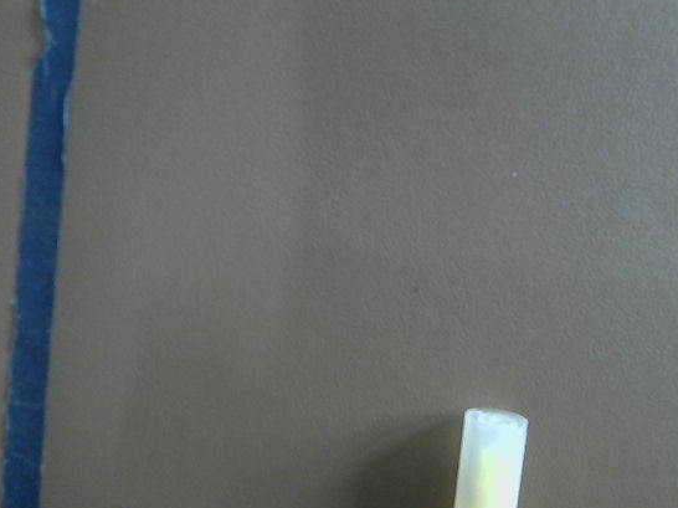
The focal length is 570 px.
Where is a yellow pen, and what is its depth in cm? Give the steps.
Position in the image: (494, 434)
Endpoints: (456, 495), (516, 503)
Apparent size = sqrt((516 - 456)^2 + (503 - 495)^2) = 61 px
True size: about 1.5 cm
Distance from the camera = focal length * true size / apparent size = 570 * 1.5 / 61 = 14.0 cm
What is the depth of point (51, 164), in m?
0.14
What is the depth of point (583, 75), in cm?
14.3
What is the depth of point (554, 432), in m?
0.15
